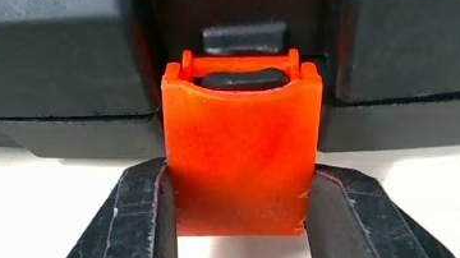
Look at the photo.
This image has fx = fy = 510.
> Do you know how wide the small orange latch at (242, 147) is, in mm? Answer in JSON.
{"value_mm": 27}
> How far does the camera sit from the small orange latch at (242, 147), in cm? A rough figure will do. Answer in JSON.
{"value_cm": 9}
